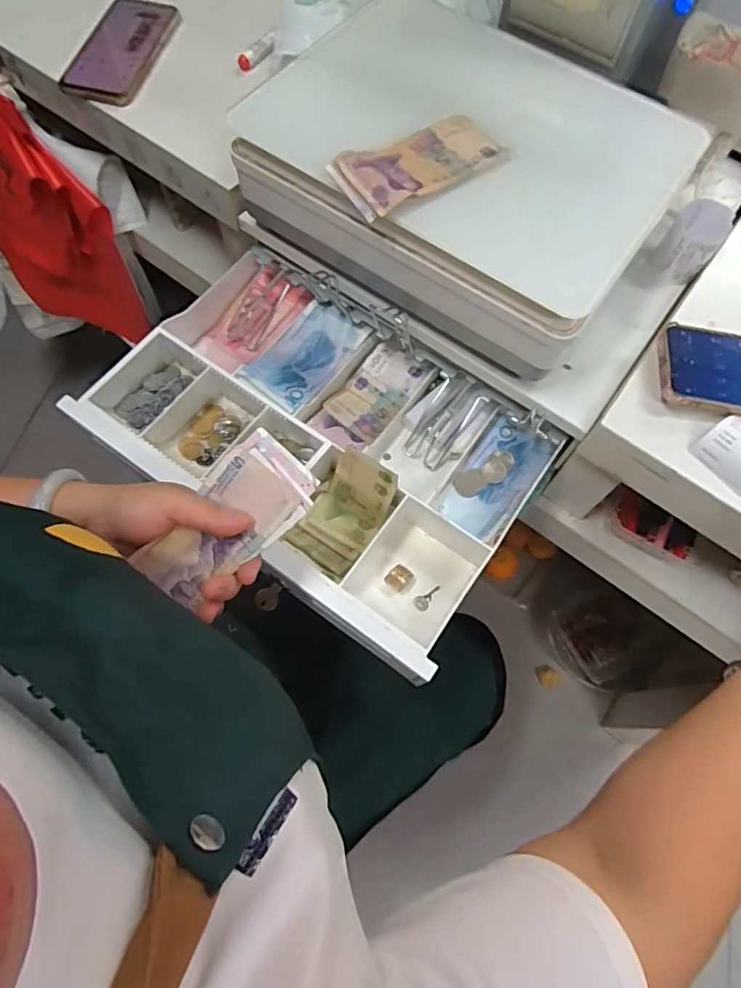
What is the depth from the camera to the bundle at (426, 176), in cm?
42.5
